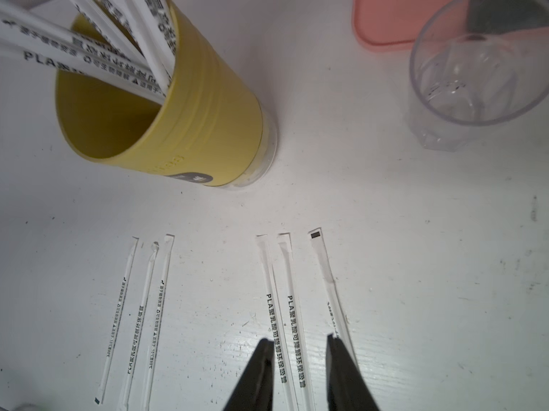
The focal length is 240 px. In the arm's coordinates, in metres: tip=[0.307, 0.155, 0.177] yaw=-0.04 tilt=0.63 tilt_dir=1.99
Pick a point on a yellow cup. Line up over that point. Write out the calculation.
Yellow cup: at (209, 123)
Where the gripper would land: (348, 279)
Error right in the image ≈ -0.084 m
Error up in the image ≈ 0.118 m
Image right, in the arm's axes = (cos(yaw), sin(yaw)) = (cos(-0.04), sin(-0.04)) = (0.999, -0.040)
Image up, in the arm's axes = (-sin(yaw), cos(yaw)) = (0.040, 0.999)
Move = error right × image right + error up × image up = -0.084 × (0.999, -0.040) + 0.118 × (0.040, 0.999) = (-0.079, 0.121) m
New position = tip + move = (0.307, 0.155) + (-0.079, 0.121) = (0.228, 0.276) m
Length of the move = √((-0.079)² + 0.121²) = 0.145 m
Lined up before moving (within 0.02 m)? 0.145 ≥ 0.02, so no
